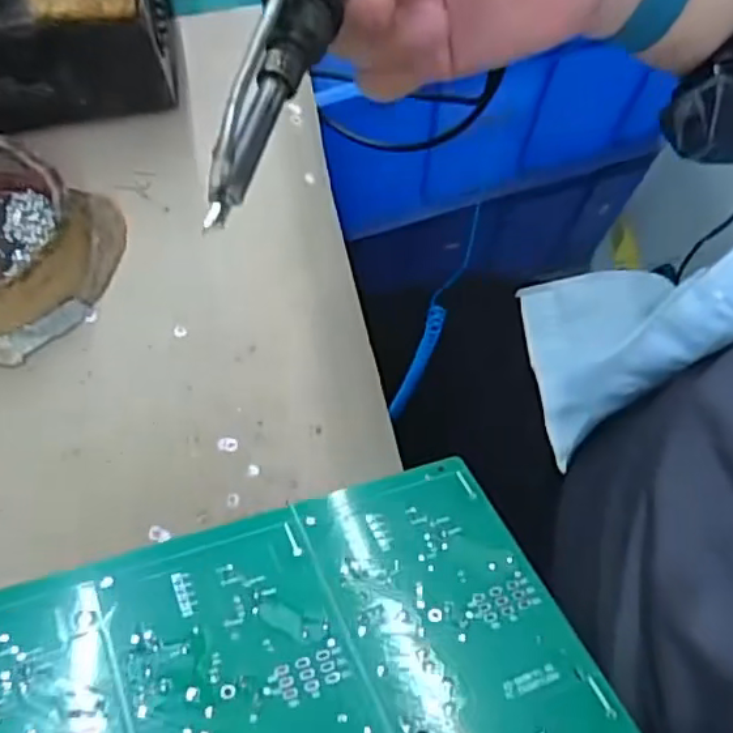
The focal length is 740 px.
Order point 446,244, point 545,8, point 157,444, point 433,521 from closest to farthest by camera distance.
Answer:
point 433,521, point 545,8, point 157,444, point 446,244

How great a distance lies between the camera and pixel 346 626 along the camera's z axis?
0.547 feet

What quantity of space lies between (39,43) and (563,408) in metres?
0.352

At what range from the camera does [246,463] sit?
1.097ft

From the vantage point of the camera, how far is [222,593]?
16.9 cm

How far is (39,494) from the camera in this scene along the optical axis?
32.8 cm

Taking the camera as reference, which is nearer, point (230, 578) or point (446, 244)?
point (230, 578)

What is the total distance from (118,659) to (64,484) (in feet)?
0.634

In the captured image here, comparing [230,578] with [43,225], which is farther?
[43,225]

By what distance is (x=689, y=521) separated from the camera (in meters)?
0.291

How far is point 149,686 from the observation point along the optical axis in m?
0.152

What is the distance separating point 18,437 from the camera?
0.336 m

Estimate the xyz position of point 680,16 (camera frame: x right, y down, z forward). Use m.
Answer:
(0.132, -0.146, 0.327)

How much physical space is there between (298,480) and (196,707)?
0.612ft

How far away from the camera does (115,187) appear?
15.00 inches

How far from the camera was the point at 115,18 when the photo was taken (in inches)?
13.03

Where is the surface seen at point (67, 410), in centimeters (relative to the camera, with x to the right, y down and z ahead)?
(-13.8, 2.1, 34.1)

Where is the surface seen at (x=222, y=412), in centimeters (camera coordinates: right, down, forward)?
(-6.6, 2.2, 34.1)

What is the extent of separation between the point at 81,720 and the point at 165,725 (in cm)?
1.7

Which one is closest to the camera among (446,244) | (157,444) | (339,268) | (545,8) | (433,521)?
(433,521)

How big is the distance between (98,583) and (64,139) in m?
0.290

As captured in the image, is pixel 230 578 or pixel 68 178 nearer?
pixel 230 578

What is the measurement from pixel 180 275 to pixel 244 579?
0.224 meters
